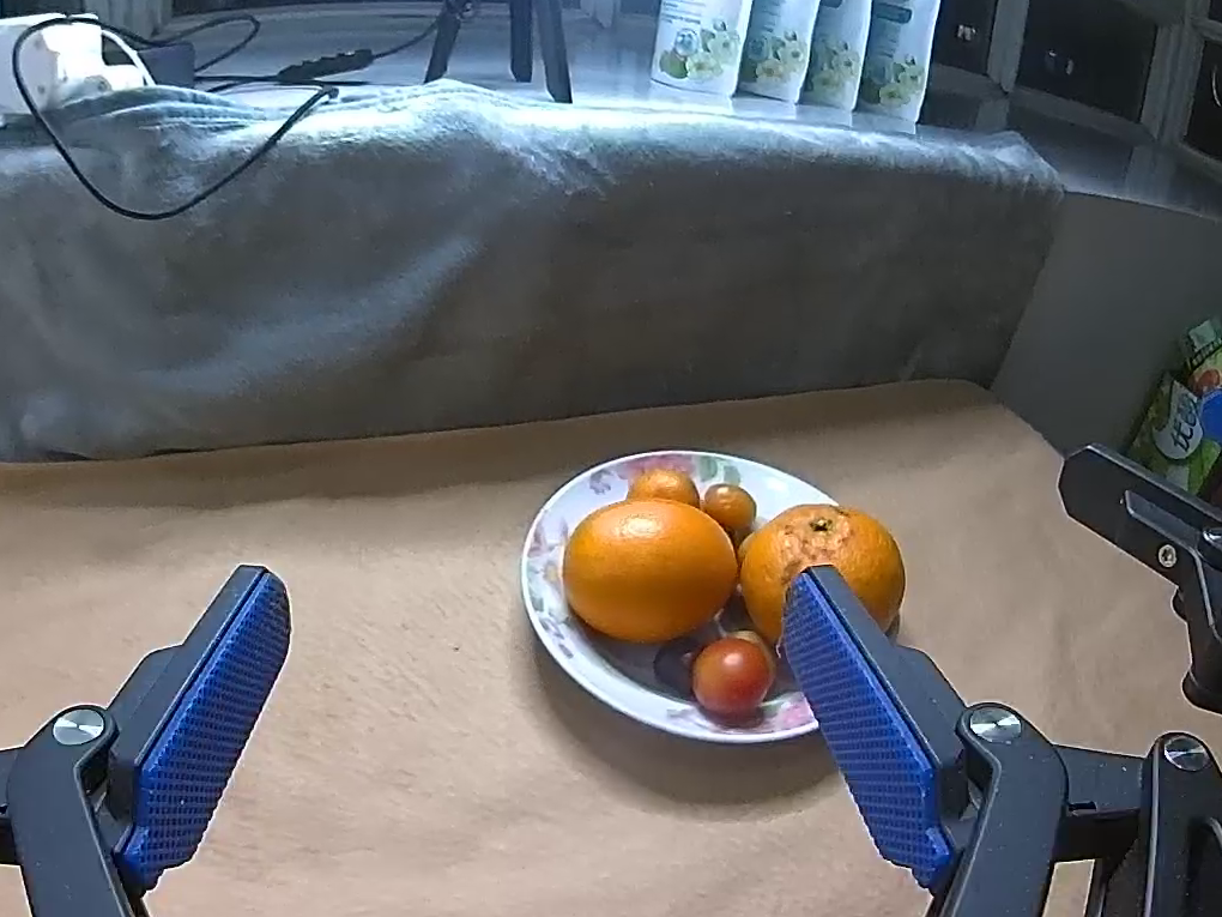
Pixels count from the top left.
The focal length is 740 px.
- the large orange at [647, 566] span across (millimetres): 73
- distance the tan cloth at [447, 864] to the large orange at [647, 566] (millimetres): 141
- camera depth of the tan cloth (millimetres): 224
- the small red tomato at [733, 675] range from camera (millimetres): 259
